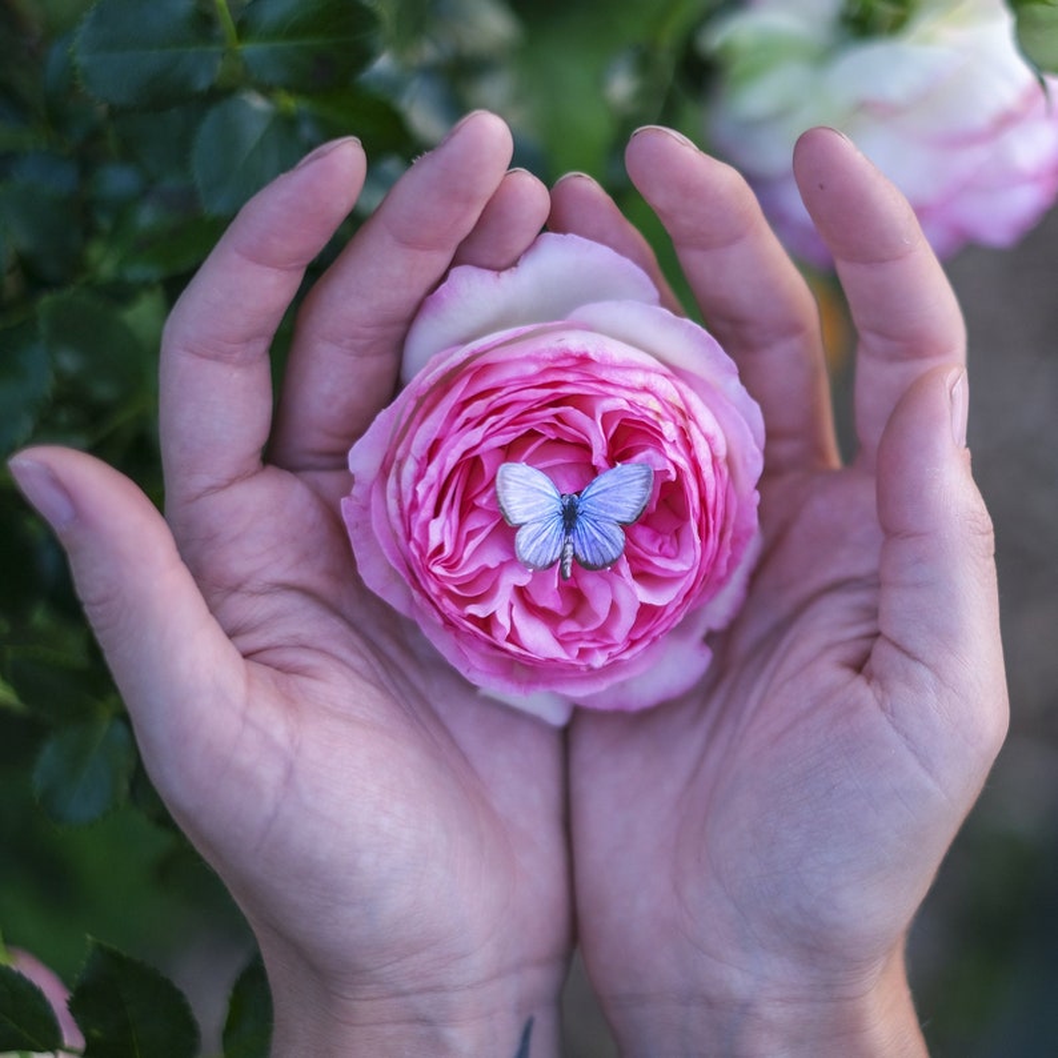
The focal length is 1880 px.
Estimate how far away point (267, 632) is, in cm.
35.5
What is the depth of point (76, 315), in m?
0.353
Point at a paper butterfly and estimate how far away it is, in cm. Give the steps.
Location: (572, 515)
Opposite edges: (505, 520), (645, 505)
Span in the image = sqrt((645 - 505)^2 + (520 - 505)^2) = 141 px
Real span: about 2.6 cm
Distance from the camera = focal length * real span / span in the image = 1880 * 2.6 / 141 = 34.7 cm
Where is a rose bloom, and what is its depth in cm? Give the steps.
Location: (570, 423)
Opposite edges: (538, 239), (582, 702)
Span in the image = sqrt((582 - 538)^2 + (702 - 239)^2) = 465 px
Real span: about 8.7 cm
Distance from the camera = focal length * real span / span in the image = 1880 * 8.7 / 465 = 35.2 cm
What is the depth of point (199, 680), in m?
0.326
